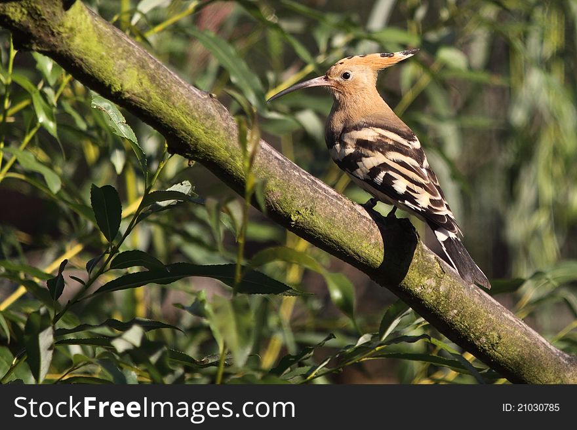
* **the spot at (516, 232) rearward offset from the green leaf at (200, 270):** 65.8cm
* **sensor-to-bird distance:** 93.6cm
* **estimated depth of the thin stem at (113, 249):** 66.4cm
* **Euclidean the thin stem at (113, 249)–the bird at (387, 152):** 34.1cm
